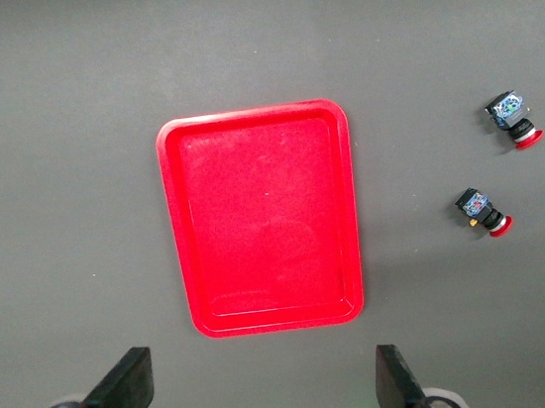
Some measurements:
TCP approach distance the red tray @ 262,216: 41.6 cm.
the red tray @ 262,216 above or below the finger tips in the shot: Above.
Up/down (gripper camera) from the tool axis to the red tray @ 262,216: Up.
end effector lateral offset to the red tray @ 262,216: 3.1 cm to the left.
